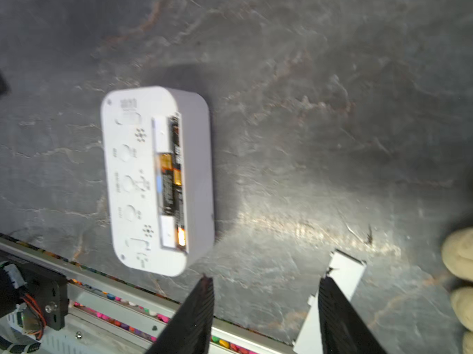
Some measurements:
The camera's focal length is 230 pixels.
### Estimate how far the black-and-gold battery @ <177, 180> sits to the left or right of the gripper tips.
My estimate is 6.5 centimetres left.

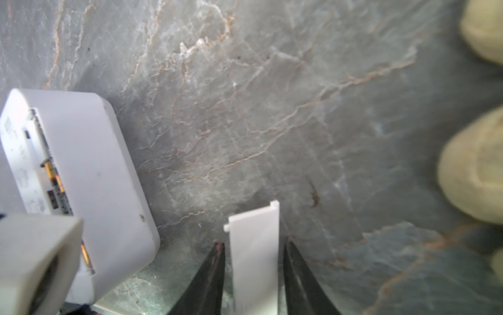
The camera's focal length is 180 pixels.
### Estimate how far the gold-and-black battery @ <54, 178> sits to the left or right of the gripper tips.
My estimate is 11.9 centimetres left.

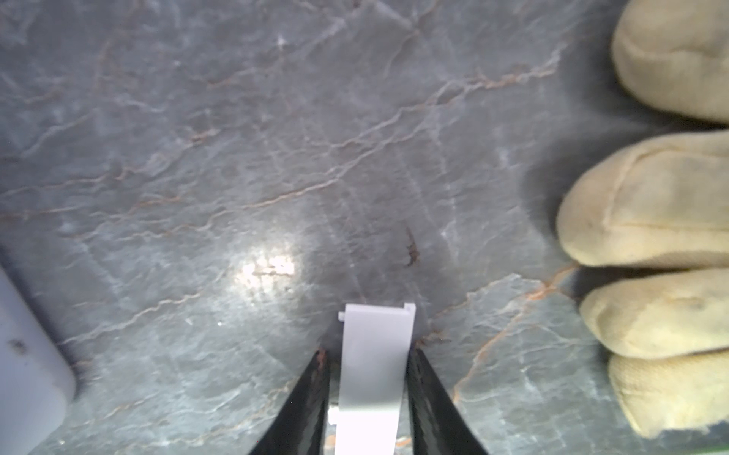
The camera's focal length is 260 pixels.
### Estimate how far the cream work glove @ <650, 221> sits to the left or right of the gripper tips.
My estimate is 7.4 centimetres right.

